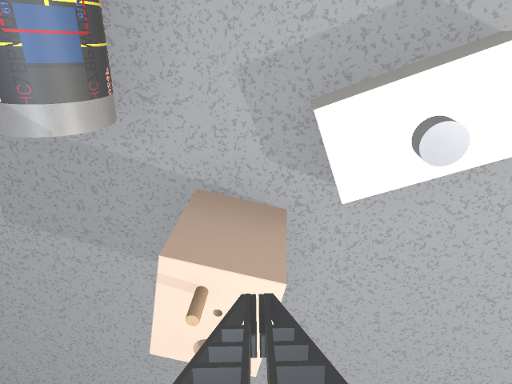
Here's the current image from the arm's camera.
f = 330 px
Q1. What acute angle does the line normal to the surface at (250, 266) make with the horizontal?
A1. ~0°

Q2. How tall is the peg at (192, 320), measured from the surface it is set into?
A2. ~19 mm

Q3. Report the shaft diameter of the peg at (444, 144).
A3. ~23 mm

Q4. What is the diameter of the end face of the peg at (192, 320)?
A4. ~6 mm

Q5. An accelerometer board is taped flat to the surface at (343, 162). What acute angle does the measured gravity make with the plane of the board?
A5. ~90°

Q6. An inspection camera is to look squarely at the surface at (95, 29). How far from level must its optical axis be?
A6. ~1°

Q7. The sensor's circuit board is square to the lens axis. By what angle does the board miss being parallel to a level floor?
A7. ~26°

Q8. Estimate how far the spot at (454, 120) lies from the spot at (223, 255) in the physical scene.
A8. ~128 mm

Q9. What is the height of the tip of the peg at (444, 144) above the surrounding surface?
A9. ~11 mm

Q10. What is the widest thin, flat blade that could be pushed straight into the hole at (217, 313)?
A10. ~5 mm

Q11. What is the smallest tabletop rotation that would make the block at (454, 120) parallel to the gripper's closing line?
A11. ~20°

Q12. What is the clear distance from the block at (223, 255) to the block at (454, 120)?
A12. ~36 mm

